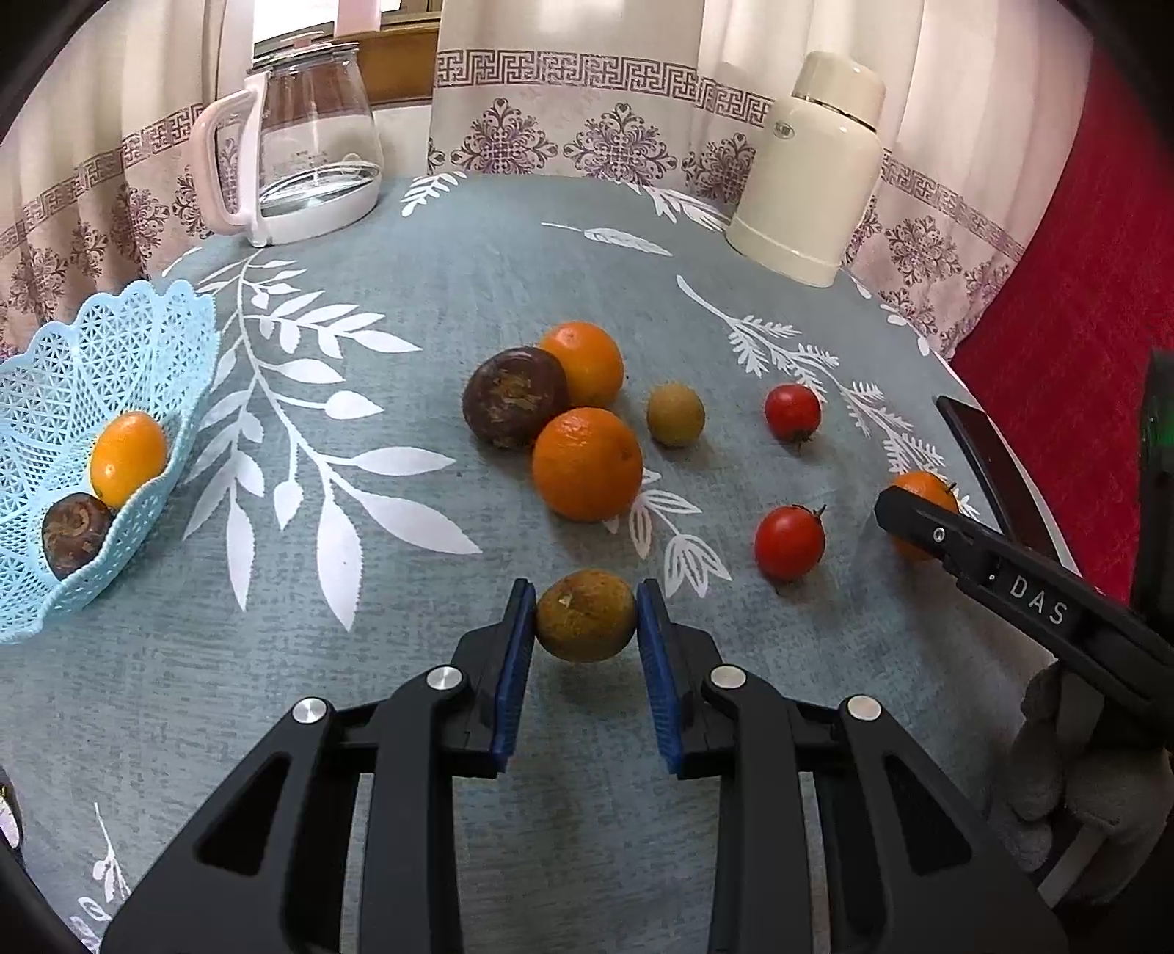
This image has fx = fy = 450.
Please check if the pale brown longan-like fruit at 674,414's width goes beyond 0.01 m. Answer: Yep
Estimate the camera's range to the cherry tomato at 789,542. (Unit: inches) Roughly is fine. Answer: 6 in
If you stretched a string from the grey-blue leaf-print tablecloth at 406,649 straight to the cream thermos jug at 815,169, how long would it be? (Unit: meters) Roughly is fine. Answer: 0.46 m
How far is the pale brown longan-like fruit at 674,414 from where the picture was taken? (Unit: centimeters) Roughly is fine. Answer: 19 cm
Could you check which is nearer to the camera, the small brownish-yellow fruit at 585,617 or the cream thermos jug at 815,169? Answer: The small brownish-yellow fruit
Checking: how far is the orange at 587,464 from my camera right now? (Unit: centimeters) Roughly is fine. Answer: 15 cm
